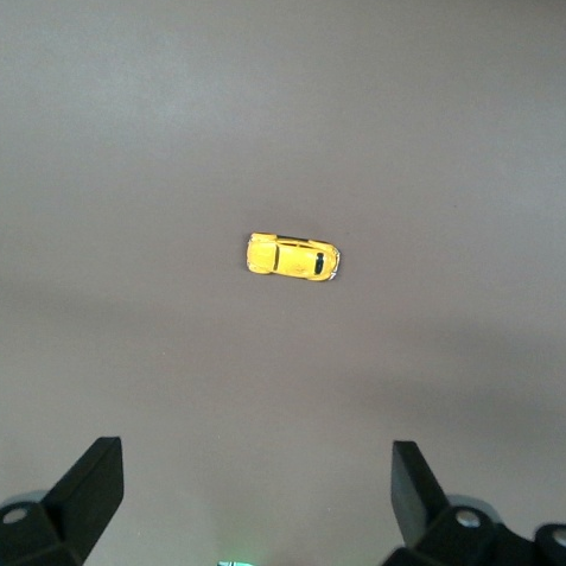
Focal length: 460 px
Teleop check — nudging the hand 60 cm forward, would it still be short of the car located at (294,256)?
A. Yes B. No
B. No

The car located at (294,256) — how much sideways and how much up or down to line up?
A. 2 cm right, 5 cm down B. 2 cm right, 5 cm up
B. 2 cm right, 5 cm up

